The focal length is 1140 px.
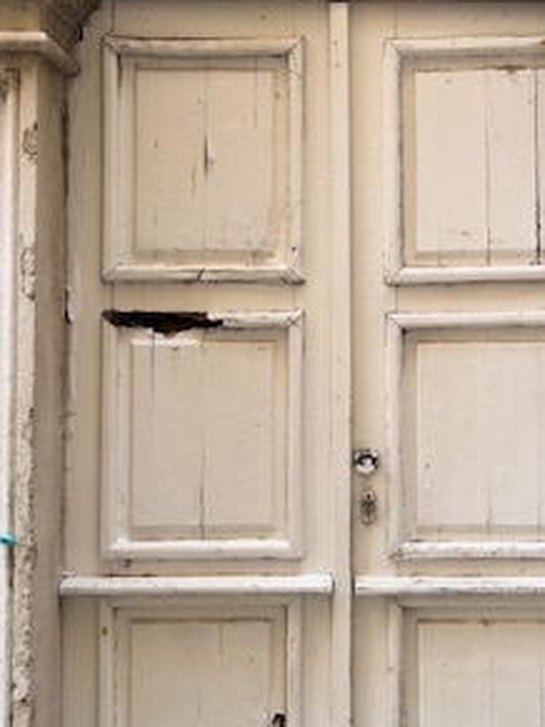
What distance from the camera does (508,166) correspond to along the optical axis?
2881 millimetres

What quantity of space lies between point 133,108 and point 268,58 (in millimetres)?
373

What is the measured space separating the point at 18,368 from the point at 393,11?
4.28 ft

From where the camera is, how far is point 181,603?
2966 mm

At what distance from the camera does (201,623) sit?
2.99 m

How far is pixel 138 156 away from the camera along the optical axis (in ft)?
9.72

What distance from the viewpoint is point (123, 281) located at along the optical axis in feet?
9.71

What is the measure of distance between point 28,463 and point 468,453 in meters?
1.08

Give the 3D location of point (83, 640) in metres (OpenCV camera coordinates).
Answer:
(-0.47, 0.70, 2.98)

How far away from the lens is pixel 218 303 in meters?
2.96

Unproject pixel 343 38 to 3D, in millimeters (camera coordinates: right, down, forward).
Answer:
(183, -839, 2898)

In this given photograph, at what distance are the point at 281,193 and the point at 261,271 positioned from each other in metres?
0.21

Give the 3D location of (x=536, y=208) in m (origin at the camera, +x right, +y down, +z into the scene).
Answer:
(0.68, -0.40, 2.87)

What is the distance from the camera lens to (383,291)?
9.59 feet

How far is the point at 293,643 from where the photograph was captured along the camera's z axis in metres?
2.95

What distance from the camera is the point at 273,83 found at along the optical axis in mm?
2945

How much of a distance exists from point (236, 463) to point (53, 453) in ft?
1.48

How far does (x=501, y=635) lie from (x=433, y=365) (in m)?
0.71
